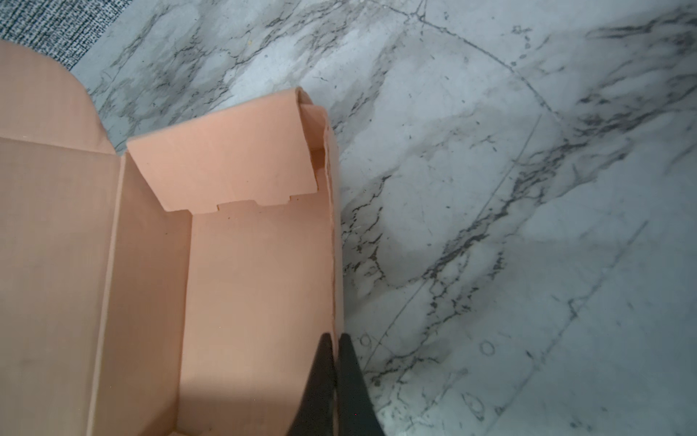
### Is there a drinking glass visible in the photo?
No, there is not.

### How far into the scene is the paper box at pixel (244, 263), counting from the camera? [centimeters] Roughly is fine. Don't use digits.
thirteen centimetres

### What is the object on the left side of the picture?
An open peach-coloured box

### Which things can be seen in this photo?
The photo shows an open peach-coloured box, a marble-patterned surface, dark gripper tips and a grey textured area in the upper-left corner.

